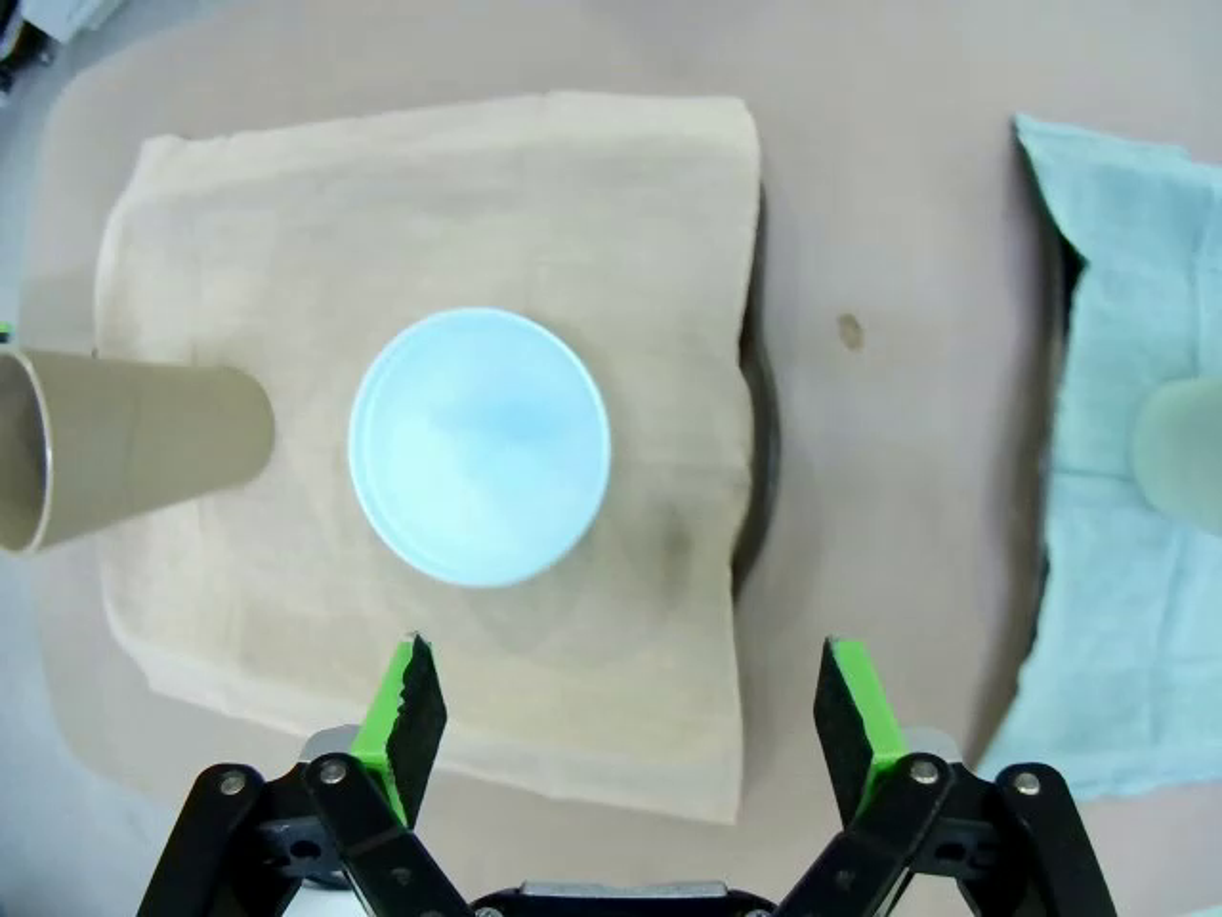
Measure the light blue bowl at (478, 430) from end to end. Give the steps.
True span ~ 11.3 cm
Endpoints: (479, 308), (479, 585)
Apparent span = 585 - 308 = 277 px
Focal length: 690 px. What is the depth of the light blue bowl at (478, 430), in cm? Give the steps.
Depth = focal length * true span / apparent span = 690 * 11.3 / 277 = 28.1 cm
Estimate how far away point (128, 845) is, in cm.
44.1
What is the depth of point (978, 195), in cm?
27.9
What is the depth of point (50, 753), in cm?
45.0
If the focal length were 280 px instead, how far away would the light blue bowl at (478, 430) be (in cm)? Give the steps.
Depth = focal length * true span / apparent span = 280 * 11.3 / 277 = 11.4 cm
